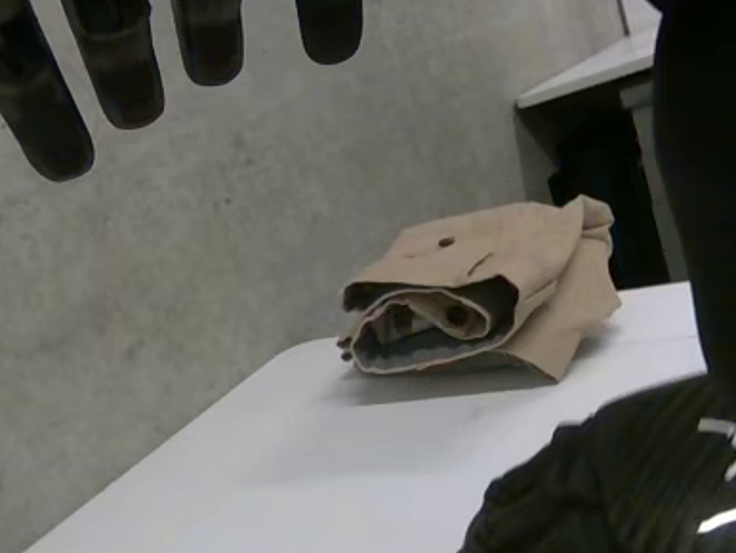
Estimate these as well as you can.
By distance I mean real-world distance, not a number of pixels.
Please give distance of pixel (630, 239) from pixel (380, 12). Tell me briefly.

The distance is about 88.9 cm.

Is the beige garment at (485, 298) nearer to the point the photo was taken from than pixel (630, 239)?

yes

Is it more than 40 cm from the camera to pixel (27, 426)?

yes

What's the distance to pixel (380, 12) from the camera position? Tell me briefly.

About 133.5 cm from the camera.

